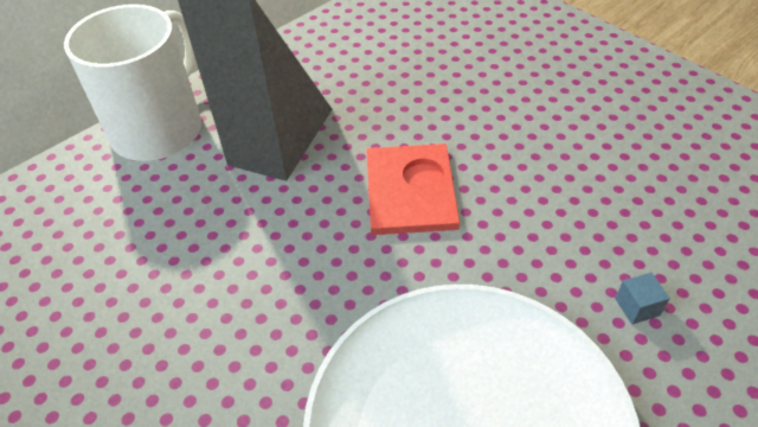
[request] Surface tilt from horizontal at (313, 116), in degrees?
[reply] 90
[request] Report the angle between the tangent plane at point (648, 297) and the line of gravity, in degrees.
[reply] 89
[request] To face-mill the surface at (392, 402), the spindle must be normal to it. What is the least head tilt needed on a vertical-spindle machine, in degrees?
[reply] 0
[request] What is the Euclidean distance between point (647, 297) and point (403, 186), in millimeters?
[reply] 209
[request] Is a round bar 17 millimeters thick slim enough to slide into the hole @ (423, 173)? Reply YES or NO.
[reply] YES
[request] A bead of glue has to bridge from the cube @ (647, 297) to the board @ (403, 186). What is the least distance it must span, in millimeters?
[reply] 130
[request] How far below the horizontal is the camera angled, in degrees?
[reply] 50
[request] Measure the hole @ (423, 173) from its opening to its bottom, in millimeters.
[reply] 7
